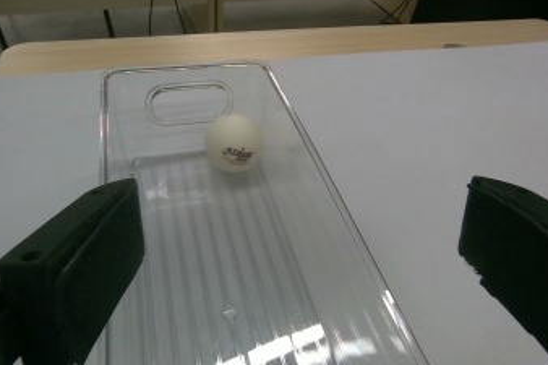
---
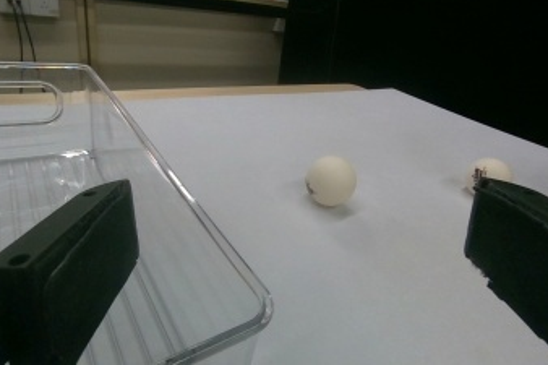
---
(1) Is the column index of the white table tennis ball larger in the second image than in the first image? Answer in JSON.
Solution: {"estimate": "yes"}
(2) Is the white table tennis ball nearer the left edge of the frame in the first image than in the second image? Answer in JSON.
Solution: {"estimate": "yes"}
